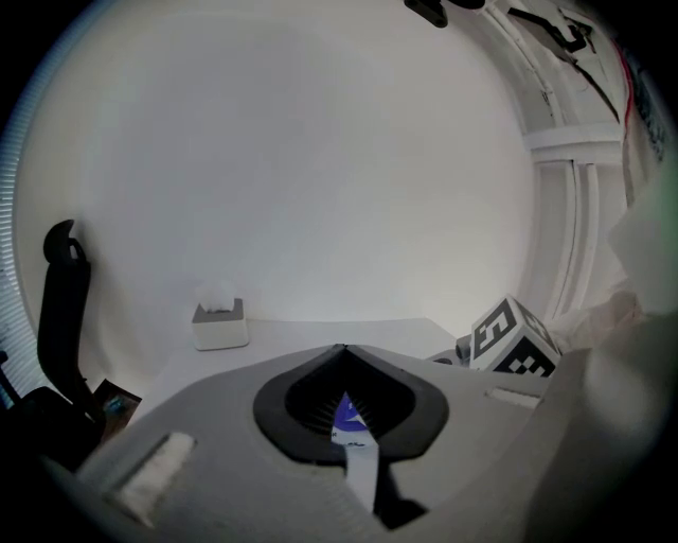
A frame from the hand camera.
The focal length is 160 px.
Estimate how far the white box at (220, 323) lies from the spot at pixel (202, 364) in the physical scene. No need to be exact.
9 cm
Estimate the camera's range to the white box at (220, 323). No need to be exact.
28 cm
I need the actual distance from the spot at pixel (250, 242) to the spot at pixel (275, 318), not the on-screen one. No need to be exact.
23 cm
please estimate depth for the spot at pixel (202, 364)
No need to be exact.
23 cm
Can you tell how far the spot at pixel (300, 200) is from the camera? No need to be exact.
38 cm
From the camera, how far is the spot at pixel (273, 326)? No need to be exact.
42 cm
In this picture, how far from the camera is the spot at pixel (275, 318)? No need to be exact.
44 cm
